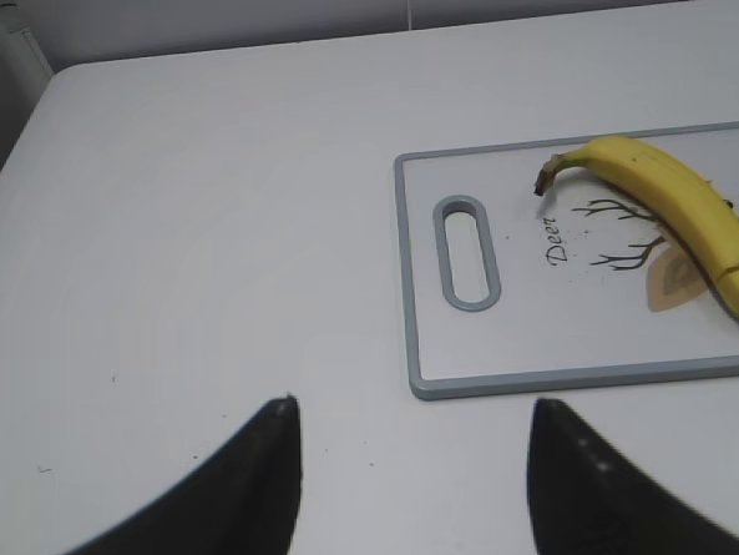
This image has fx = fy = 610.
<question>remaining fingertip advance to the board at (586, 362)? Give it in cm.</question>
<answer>23.3 centimetres</answer>
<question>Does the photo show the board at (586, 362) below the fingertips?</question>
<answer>No</answer>
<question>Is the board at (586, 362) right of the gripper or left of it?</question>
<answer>Right</answer>
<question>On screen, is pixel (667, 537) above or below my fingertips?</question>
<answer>Below</answer>
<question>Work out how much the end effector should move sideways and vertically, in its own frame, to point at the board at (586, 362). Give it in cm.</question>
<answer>10.9 centimetres to the right, then 10.6 centimetres down</answer>
